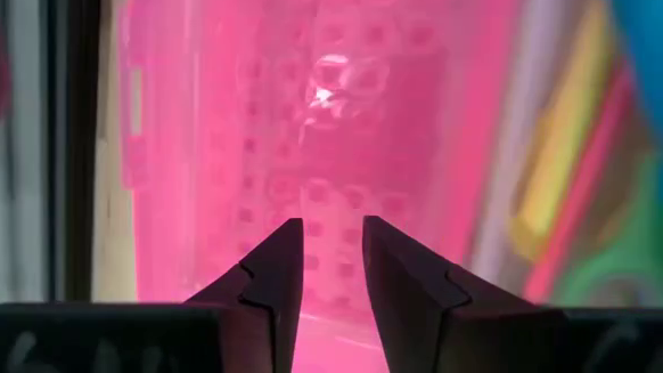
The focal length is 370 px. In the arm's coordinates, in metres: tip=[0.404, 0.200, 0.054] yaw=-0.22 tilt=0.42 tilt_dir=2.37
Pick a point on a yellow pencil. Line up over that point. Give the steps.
Yellow pencil: pixel (578, 91)
Going straight down, the gripper lands at: (371, 199)
Gap right in the image ~ 0.072 m
Gap up in the image ~ 0.044 m
Image right, in the arm's axes = (cos(yaw), sin(yaw)) = (cos(-0.22), sin(-0.22)) = (0.976, -0.218)
Image up, in the arm's axes = (-sin(yaw), cos(yaw)) = (0.218, 0.976)
Move = gap right * image right + gap up * image up = 0.072 * (0.976, -0.218) + 0.044 * (0.218, 0.976) = (0.080, 0.027) m
New position = tip + move = (0.404, 0.200) + (0.080, 0.027) = (0.484, 0.227) m
Distance to move = sqrt(0.080**2 + 0.027**2) = 0.084 m
Lined up to begin with (within 0.02 m)? 0.084 >= 0.02, so no
